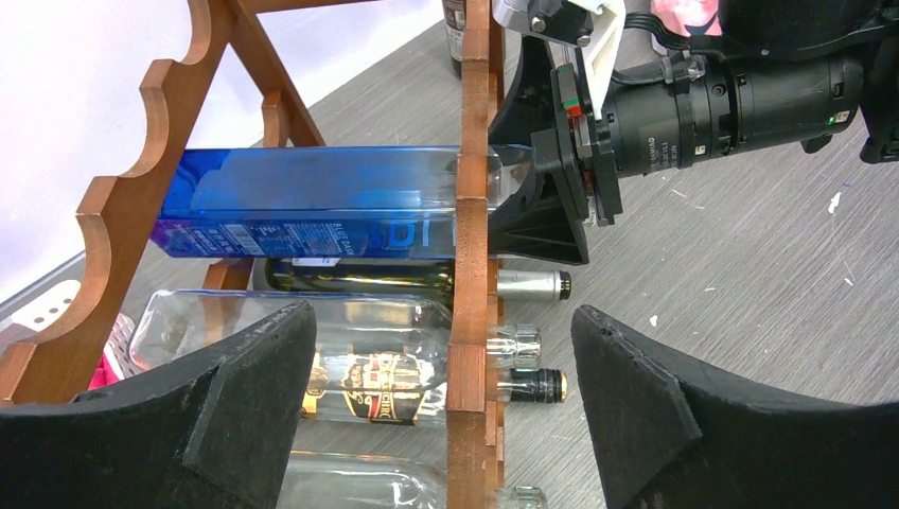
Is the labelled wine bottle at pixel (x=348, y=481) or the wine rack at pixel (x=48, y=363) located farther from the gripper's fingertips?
wine rack
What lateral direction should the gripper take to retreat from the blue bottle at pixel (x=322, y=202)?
right
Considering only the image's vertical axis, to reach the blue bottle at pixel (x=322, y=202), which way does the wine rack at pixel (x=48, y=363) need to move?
up
